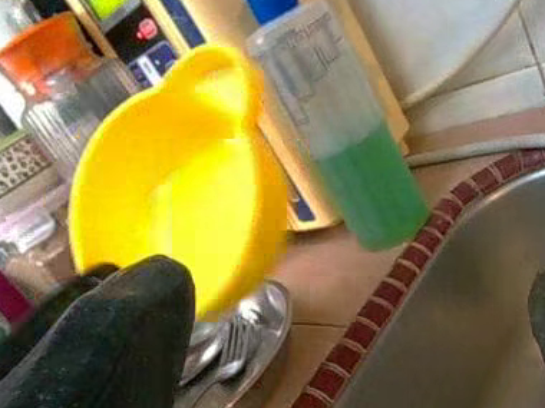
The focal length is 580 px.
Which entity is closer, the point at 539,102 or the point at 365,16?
the point at 539,102

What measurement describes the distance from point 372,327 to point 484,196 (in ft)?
0.464

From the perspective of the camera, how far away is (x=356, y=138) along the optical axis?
37.7 cm

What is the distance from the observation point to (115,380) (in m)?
0.067

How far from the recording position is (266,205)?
0.245 m

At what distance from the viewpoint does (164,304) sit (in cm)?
8.5

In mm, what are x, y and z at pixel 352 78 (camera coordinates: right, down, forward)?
(51, -80, 373)

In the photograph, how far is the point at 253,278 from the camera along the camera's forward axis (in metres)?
0.251

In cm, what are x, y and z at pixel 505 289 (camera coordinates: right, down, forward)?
(17.5, 6.4, 41.6)

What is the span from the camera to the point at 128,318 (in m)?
0.074

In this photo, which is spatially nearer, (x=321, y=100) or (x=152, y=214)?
(x=152, y=214)

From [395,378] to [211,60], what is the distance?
0.215 metres

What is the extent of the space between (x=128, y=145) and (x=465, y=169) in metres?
0.274

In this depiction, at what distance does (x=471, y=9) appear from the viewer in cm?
46.1

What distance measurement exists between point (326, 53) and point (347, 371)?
0.194 meters

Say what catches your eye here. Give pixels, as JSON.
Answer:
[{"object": "clear bottle", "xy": [332, 125]}]

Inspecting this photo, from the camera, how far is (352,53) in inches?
14.88

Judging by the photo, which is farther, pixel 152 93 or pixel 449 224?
pixel 449 224
